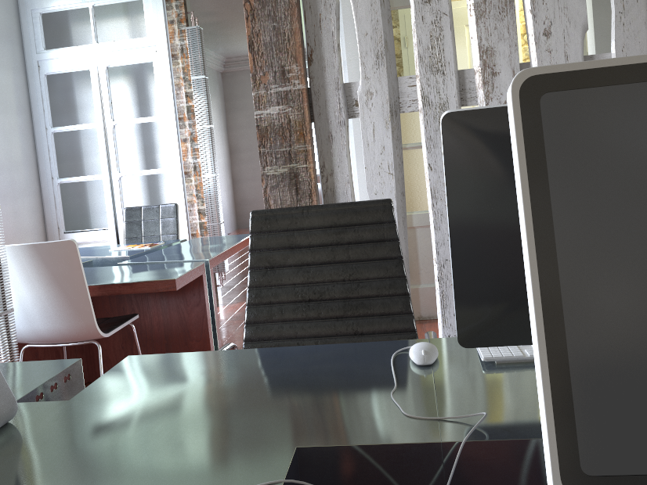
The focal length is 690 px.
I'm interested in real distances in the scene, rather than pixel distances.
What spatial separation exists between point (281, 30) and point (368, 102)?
1.20 ft

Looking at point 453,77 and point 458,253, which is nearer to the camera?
point 458,253

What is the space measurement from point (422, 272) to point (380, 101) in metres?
2.55

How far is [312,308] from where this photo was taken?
1.97 metres

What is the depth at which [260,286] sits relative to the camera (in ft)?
6.57

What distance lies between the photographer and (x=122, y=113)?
5.98m

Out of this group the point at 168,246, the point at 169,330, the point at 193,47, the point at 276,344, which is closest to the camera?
the point at 276,344

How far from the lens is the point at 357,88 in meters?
2.27

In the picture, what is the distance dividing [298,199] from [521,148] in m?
1.76

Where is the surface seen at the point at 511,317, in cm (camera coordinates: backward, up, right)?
(-120, -13, 32)

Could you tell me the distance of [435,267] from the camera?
2317 millimetres

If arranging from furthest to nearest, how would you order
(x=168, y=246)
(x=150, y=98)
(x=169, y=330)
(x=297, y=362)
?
(x=150, y=98)
(x=168, y=246)
(x=169, y=330)
(x=297, y=362)

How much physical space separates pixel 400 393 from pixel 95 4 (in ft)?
17.1

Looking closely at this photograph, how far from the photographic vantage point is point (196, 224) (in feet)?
18.6

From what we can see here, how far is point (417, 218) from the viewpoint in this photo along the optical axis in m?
4.61

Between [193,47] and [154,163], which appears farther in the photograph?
[154,163]

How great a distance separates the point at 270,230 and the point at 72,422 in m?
0.89

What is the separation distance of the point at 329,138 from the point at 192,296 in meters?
1.70

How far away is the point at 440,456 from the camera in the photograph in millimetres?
1037

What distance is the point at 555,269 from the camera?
537mm

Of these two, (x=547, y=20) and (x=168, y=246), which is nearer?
(x=547, y=20)

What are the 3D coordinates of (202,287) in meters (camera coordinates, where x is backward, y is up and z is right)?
(-3.67, -0.24, -0.64)

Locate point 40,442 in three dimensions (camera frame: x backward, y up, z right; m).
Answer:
(-1.17, -0.33, -0.47)
